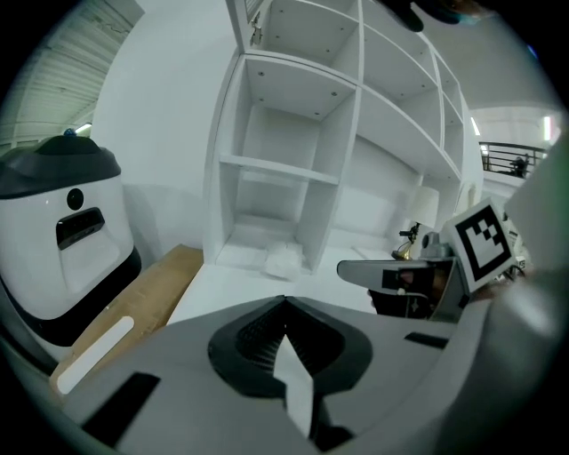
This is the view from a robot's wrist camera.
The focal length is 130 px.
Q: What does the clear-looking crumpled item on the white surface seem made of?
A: It looks like thin, translucent plastic.
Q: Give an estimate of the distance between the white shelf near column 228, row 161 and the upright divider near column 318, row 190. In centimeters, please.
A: 26.2cm
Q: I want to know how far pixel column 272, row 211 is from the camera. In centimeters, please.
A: 55.2cm
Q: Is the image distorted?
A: Yes, it has strong fisheye distortion with dark corners.
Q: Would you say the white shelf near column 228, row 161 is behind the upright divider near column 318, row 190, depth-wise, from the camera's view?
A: No
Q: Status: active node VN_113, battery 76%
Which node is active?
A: The active node is VN_113.
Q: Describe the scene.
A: A wide fisheye view looks over a grey gripper toward a tall white shelving unit with mostly empty compartments. A white and dark grey machine stands on the left near a brown board-like object, and a lamp with a pale shade is on the right. A black and white square marker is also visible on the right.
